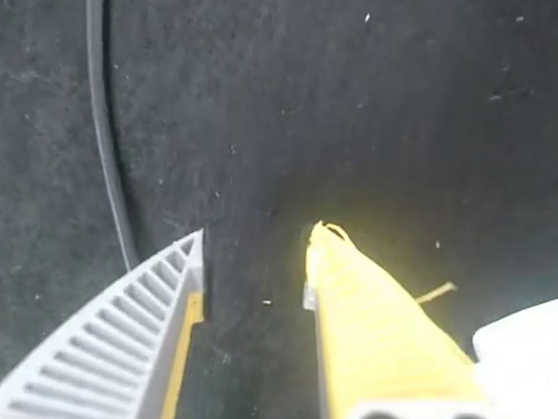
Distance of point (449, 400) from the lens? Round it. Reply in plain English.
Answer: Looks like 8 cm.
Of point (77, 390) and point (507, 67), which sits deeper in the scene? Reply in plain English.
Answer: Point (507, 67), it's more distant.
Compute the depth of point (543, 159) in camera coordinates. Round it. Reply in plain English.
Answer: Looks like 16 cm.
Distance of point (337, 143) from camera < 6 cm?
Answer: No
